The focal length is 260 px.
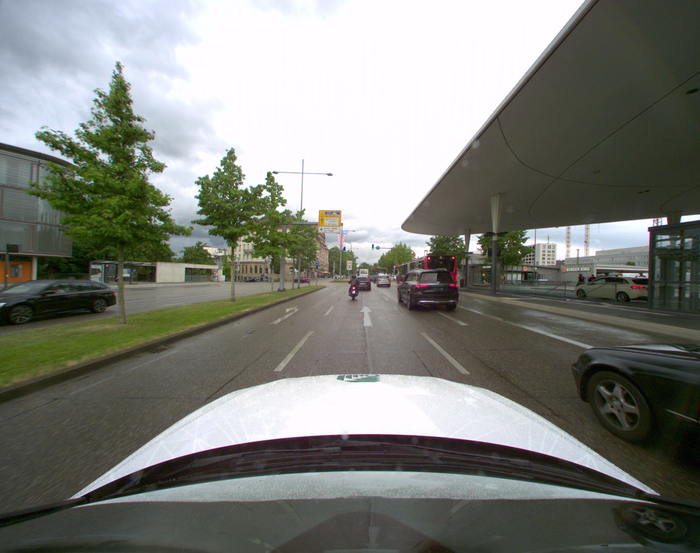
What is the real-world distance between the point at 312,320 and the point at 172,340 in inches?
159

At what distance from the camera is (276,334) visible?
692 cm

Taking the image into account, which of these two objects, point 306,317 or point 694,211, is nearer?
point 306,317

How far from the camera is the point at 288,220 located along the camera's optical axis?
64.5ft

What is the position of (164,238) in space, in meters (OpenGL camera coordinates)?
(-5.87, 1.12, -8.06)

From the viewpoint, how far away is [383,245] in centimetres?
4179

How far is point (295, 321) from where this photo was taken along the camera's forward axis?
8797mm

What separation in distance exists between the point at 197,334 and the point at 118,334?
168 cm

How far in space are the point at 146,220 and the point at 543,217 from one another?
29.5 m

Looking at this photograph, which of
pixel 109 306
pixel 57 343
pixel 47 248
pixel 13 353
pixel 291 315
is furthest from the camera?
pixel 47 248

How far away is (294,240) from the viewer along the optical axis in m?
19.6

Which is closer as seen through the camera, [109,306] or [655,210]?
[109,306]

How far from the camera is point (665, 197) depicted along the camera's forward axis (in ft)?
58.6

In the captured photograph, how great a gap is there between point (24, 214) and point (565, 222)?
181ft

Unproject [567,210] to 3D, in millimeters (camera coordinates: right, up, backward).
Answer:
(17779, 5342, -21883)

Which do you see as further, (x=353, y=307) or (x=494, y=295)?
(x=494, y=295)

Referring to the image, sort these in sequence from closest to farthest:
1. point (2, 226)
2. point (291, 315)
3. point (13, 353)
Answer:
point (13, 353) < point (291, 315) < point (2, 226)

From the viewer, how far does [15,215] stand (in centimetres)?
2638

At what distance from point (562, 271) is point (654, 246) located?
50.5m

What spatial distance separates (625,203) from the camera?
19.5m

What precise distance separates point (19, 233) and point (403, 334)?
41015 millimetres

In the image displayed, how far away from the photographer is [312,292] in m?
24.0

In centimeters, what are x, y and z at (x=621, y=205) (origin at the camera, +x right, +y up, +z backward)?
(2035, 527, -1998)
